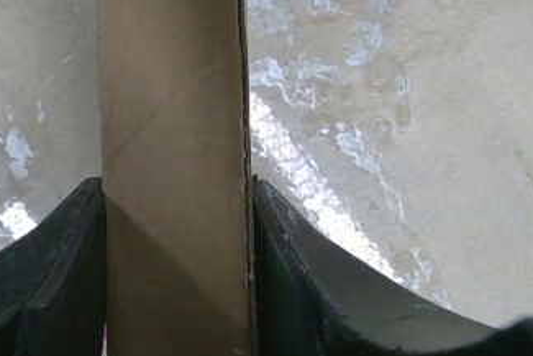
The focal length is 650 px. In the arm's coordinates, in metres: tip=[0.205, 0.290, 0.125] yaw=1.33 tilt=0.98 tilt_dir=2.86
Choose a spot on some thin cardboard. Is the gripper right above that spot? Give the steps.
Thin cardboard: pixel (174, 87)
Spot straight below the gripper: (179, 192)
Gap right in the picture ~ -0.001 m
Gap up in the picture ~ 0.022 m
Picture right, in the arm's axes = (cos(yaw), sin(yaw)) = (cos(1.33), sin(1.33)) = (0.238, 0.971)
Picture up, in the arm's axes = (-sin(yaw), cos(yaw)) = (-0.971, 0.238)
Move = gap right * picture right + gap up * picture up = -0.001 * (0.238, 0.971) + 0.022 * (-0.971, 0.238) = (-0.022, 0.004) m
Target = tip + move = (0.205, 0.290) + (-0.022, 0.004) = (0.183, 0.294) m
Length of the move = sqrt((-0.022)**2 + 0.004**2) = 0.022 m
Lined up (within 0.02 m)? 0.022 >= 0.02, so no
